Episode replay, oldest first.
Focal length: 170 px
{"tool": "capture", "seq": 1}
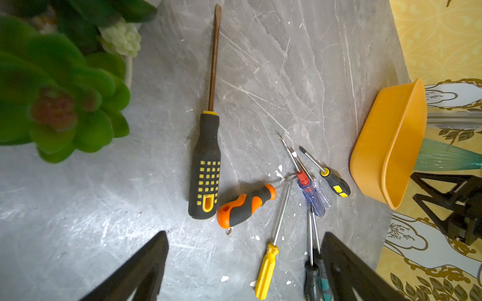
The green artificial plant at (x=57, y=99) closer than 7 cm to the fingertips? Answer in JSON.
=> {"value": false}
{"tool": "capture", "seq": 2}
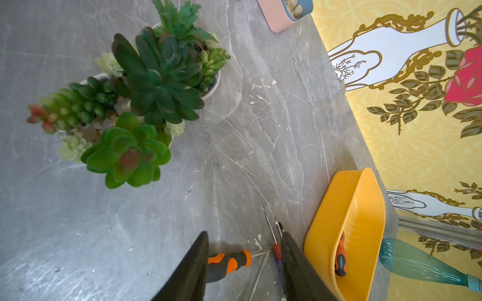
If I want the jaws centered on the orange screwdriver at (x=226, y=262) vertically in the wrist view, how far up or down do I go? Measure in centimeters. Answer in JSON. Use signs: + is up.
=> {"up_cm": -12.7}
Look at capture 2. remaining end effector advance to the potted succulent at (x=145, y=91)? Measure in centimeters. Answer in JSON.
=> {"value_cm": 6.8}
